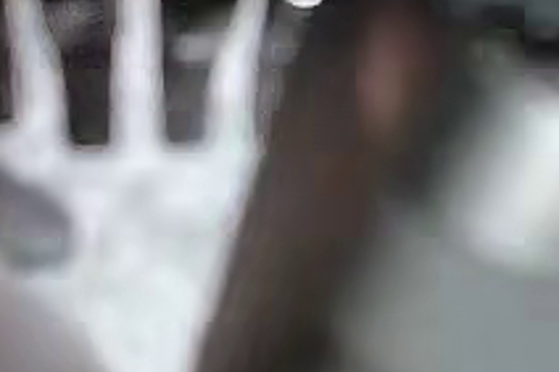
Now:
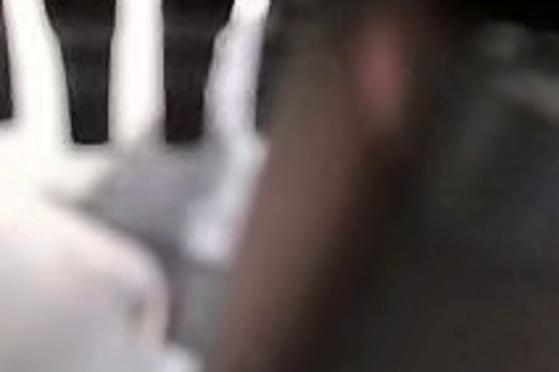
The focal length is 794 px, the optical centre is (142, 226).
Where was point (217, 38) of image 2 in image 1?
on the gripper
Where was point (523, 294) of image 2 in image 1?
on the gripper
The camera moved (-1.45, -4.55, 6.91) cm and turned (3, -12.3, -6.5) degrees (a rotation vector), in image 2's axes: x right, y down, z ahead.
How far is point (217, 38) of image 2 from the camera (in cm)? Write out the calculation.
Match in image 1: it moves with the camera, so can't triangulate
Depth ~ 15.1 cm
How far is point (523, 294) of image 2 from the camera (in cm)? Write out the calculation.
Match in image 1: it moves with the camera, so can't triangulate
Depth ~ 5.3 cm
